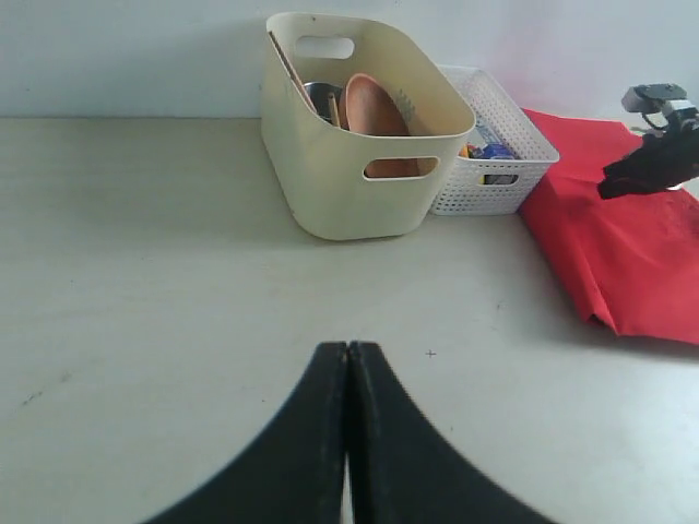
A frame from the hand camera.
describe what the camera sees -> A pale tabletop with a cream bin holding a few items, a white perforated basket beside it, red fabric on the right with a robot gripper above it, and a dark pointed gripper at the bottom of the frame.
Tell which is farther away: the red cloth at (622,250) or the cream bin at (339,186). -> red cloth
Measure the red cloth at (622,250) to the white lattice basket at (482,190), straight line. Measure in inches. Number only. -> 6.8
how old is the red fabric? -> I can't tell its age from a photo.
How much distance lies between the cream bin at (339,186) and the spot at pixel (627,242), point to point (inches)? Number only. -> 14.4
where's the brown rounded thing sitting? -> It's inside the cream bin, next to a dark rounded item.
